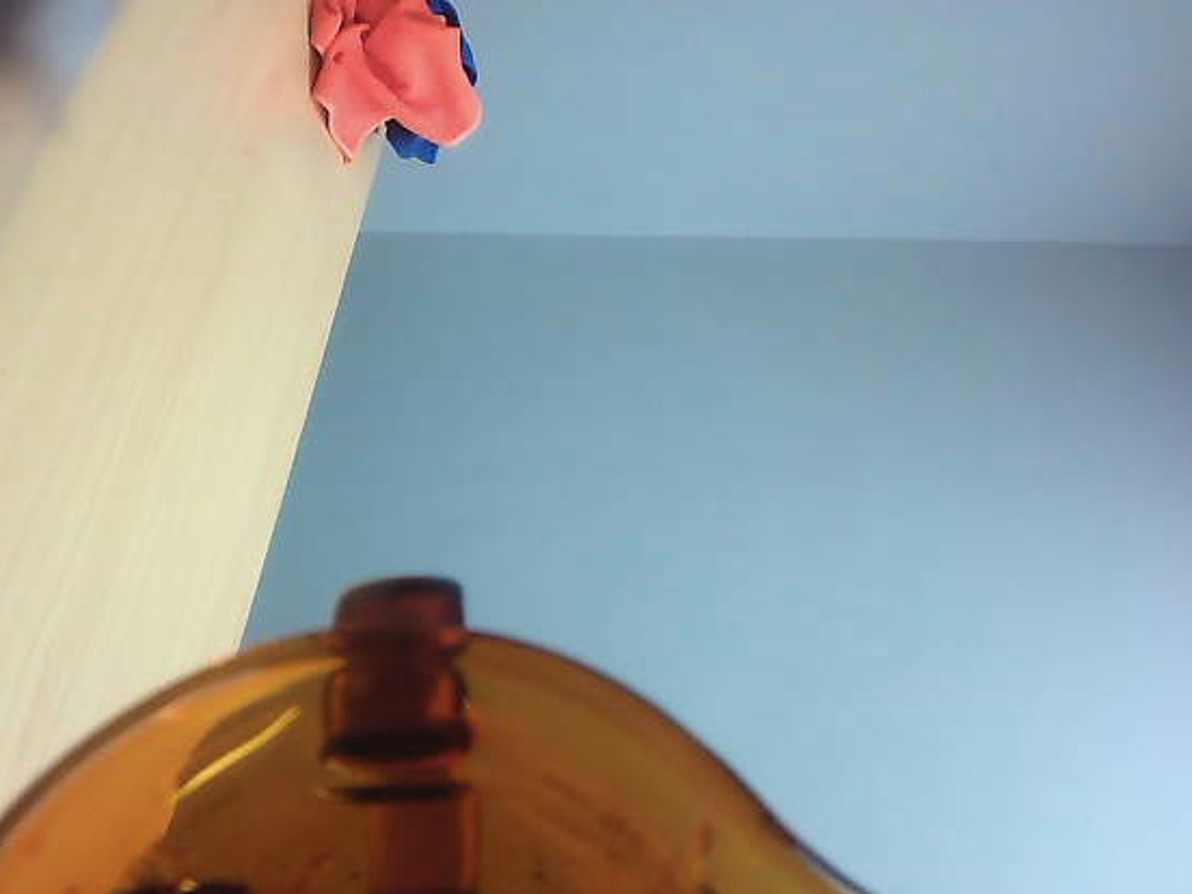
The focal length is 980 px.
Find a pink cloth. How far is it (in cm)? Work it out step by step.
Position in the image: (389, 52)
Endpoints: (316, 79), (467, 79)
Size in pixels = 467 - 316 = 151 px
Actual size ≈ 12.4 cm
Depth = focal length × actual size / size in pixels = 980 × 12.4 / 151 = 80.5 cm
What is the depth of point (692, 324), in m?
2.256
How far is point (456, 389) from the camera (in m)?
2.187
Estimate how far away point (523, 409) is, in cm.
214.5
